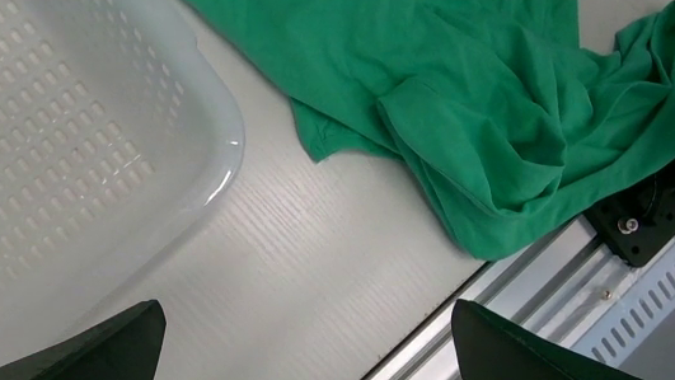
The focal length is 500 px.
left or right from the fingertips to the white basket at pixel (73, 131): left
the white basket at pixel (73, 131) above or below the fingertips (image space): above
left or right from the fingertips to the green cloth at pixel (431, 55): right
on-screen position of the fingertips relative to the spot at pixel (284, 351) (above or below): above
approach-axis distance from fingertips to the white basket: 17 cm
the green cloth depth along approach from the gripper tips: 22 cm
